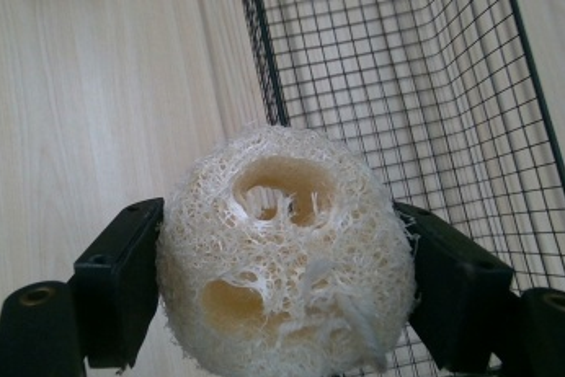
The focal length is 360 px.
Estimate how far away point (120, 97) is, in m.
0.277
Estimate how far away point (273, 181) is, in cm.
8.4
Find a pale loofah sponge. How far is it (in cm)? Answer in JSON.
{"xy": [284, 265], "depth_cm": 7.4}
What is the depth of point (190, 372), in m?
0.255
